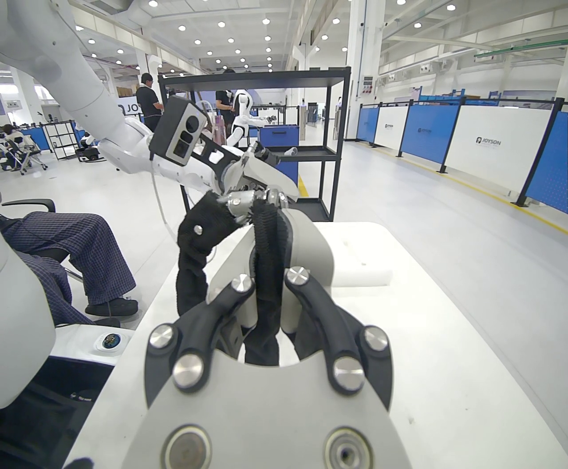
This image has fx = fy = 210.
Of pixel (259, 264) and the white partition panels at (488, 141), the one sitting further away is the white partition panels at (488, 141).
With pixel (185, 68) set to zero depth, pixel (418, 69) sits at -112 cm.
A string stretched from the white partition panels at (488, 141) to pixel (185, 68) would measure 699 cm.
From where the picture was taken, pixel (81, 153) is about 386 cm away.
